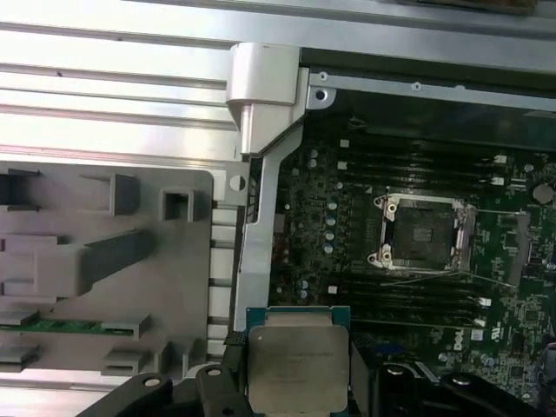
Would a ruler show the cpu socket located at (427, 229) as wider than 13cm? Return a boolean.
False
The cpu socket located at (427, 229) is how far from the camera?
Depth: 13.2in.
